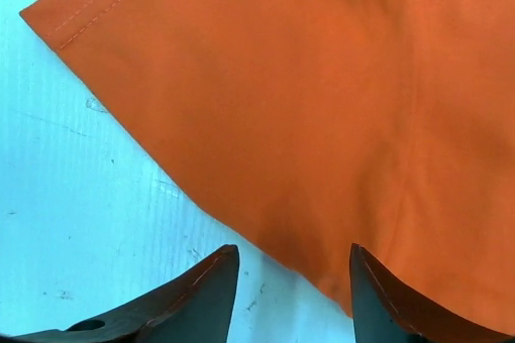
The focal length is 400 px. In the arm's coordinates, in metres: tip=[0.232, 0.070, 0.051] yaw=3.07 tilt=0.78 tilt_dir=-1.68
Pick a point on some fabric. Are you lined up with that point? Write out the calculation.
Fabric: at (428, 113)
Spot straight below the gripper: (292, 236)
Offset right in the picture ≈ 0.062 m
Offset up in the picture ≈ 0.058 m
Picture right, in the arm's axes = (cos(yaw), sin(yaw)) = (cos(3.07), sin(3.07)) = (-0.997, 0.072)
Picture up, in the arm's axes = (-sin(yaw), cos(yaw)) = (-0.072, -0.997)
Move = offset right · picture right + offset up · picture up = 0.062 · (-0.997, 0.072) + 0.058 · (-0.072, -0.997) = (-0.066, -0.053) m
Target = tip + move = (0.232, 0.070) + (-0.066, -0.053) = (0.166, 0.017) m
Distance to move = √((-0.066)² + (-0.053)²) = 0.085 m
Lined up (within 0.02 m)? 0.085 ≥ 0.02, so no
